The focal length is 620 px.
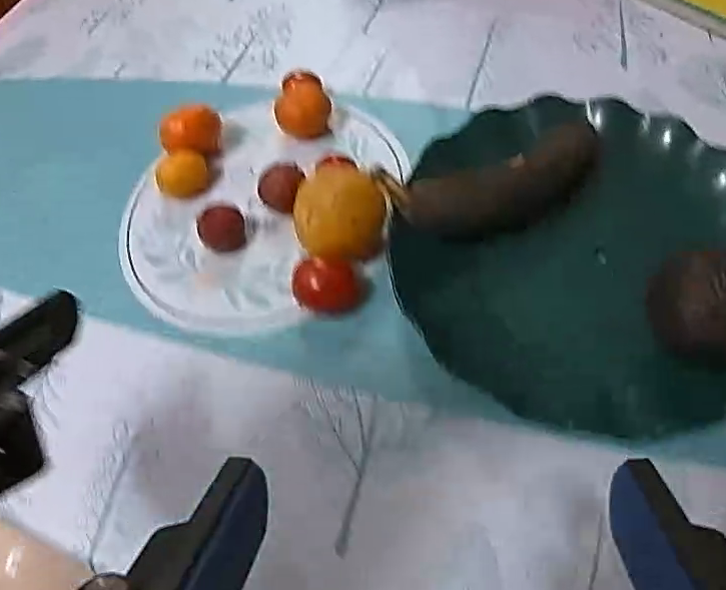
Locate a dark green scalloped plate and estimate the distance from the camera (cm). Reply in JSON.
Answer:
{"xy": [537, 359], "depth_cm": 30.6}

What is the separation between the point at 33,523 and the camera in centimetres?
29.9

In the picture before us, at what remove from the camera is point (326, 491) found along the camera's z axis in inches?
11.47

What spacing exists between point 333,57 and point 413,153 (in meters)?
0.142

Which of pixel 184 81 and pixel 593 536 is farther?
pixel 184 81

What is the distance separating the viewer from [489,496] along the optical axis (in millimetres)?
278

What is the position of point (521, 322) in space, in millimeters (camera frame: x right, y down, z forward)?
(85, 15, 321)

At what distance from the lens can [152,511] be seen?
0.971 ft

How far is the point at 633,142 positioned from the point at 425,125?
0.147 meters

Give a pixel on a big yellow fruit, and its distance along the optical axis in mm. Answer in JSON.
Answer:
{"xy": [338, 215], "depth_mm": 332}

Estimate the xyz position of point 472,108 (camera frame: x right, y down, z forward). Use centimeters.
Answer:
(7.8, -13.7, 42.9)

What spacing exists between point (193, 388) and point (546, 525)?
0.201 m

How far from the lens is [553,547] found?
0.850 ft

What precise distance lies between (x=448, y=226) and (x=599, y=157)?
0.414ft

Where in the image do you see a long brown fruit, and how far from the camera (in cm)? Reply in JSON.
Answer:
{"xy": [507, 193], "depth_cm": 33.3}

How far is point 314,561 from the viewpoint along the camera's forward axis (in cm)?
27.3

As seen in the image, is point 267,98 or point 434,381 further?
point 267,98

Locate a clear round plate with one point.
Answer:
(156,268)

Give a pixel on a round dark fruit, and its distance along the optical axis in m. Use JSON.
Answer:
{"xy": [704, 304], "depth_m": 0.259}

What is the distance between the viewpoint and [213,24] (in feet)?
1.795

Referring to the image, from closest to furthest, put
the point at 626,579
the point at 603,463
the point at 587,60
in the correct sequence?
the point at 626,579 → the point at 603,463 → the point at 587,60

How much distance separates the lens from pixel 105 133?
0.476 meters
